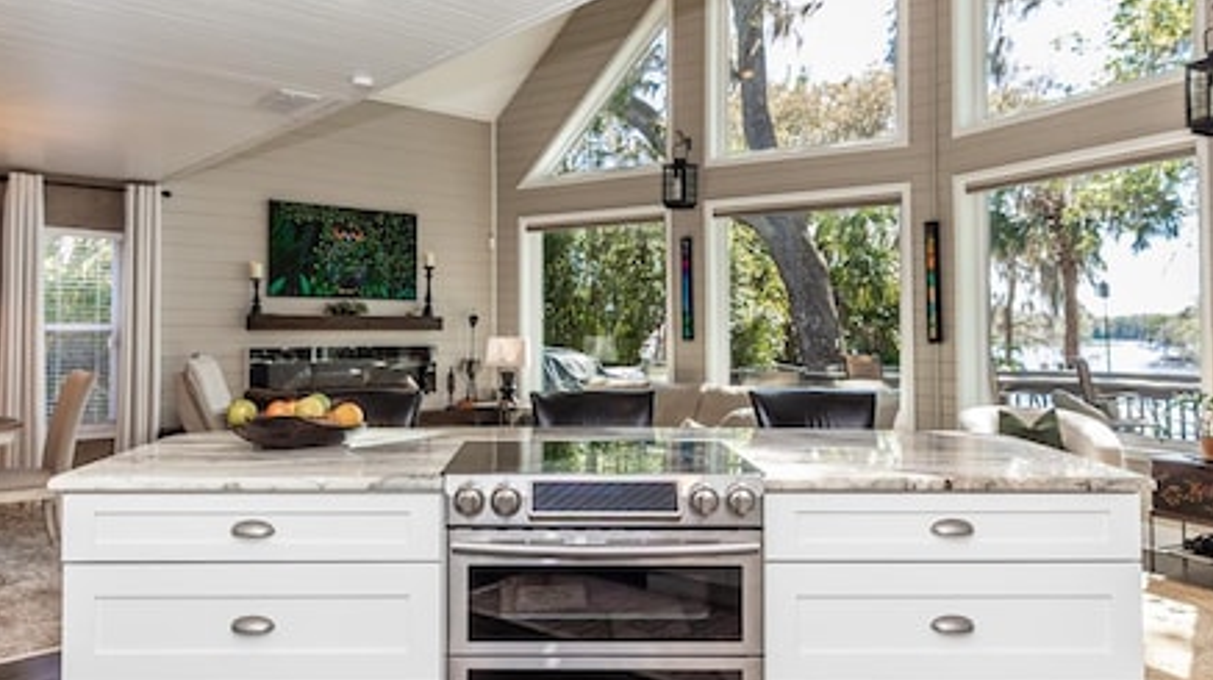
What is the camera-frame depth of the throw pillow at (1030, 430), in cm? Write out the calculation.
Opposite edges: (997, 429), (1060, 429)
Actual size parallel to the image plane ≈ 35.3 cm
Size in the image = 1060 - 997 = 63 px
Focal length ≈ 910 px
Distance from the camera = focal length * actual size / size in the image = 910 * 35.3 / 63 = 509.9 cm
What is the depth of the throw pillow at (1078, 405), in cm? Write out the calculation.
Opposite edges: (1051, 400), (1110, 417)
Actual size parallel to the image plane ≈ 38.5 cm
Size in the image = sqrt((1110 - 1051)^2 + (417 - 400)^2) = 61 px
Distance from the camera = focal length * actual size / size in the image = 910 * 38.5 / 61 = 574.3 cm
